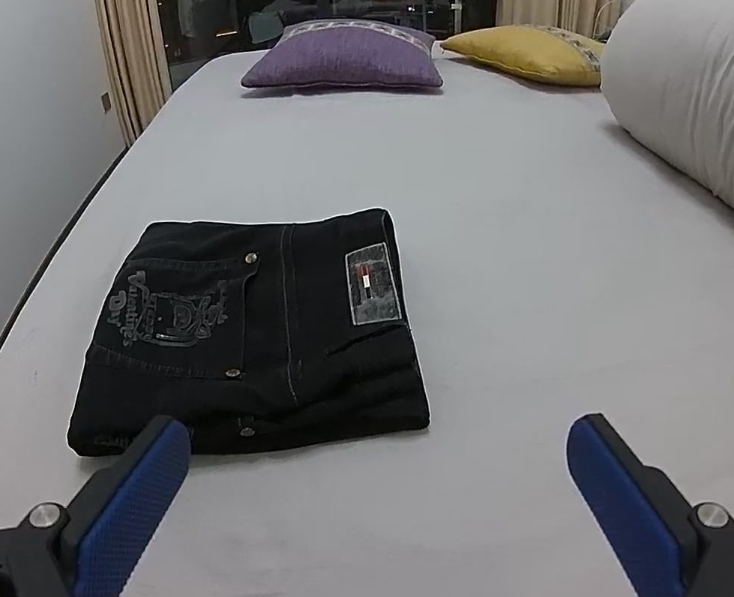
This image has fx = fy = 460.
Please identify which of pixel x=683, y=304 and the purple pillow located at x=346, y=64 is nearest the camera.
pixel x=683, y=304

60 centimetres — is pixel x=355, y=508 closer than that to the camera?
Yes.

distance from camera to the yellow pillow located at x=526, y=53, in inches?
38.1

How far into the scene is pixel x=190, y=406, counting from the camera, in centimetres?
29.8

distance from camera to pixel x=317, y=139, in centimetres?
69.7

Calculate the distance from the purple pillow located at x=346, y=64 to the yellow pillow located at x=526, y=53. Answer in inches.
18.2

